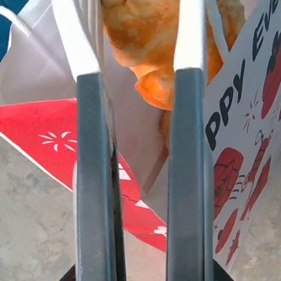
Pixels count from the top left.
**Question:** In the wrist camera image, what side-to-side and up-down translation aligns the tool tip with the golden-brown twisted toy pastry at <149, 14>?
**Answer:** 0.001m to the right, 0.066m up

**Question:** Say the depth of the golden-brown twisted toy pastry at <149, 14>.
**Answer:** 0.121m

